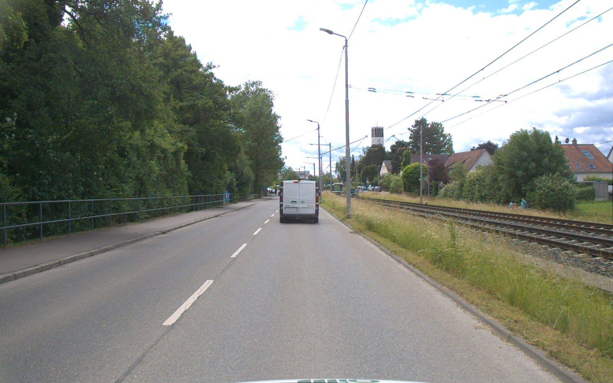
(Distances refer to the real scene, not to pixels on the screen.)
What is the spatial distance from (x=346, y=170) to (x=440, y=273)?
1683cm

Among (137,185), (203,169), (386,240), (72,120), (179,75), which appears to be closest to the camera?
(386,240)

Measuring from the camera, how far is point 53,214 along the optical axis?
17.5m

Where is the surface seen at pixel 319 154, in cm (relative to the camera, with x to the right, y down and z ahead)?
(88, -361, 5833)

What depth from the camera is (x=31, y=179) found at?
16.6m

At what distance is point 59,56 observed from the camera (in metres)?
15.3

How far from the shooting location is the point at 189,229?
21.9m

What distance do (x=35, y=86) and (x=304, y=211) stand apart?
38.4ft

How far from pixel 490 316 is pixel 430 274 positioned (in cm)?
320

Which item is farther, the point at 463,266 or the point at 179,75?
the point at 179,75

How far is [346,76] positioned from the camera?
25.9m

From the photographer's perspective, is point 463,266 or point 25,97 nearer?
point 463,266

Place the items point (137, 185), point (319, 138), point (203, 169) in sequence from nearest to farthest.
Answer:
point (137, 185) → point (203, 169) → point (319, 138)

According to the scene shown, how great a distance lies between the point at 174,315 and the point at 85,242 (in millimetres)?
10727

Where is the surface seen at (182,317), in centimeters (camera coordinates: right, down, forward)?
(-157, 150, 627)

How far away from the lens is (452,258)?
31.9ft

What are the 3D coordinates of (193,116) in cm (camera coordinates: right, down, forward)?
(-1038, -604, 4556)

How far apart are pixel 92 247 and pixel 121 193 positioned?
9.07 meters

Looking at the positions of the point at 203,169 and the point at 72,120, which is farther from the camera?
the point at 203,169

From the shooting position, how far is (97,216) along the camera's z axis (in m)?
20.7

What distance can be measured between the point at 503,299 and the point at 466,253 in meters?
1.96

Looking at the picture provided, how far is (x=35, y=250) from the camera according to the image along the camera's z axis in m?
13.6

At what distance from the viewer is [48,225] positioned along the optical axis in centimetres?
1693
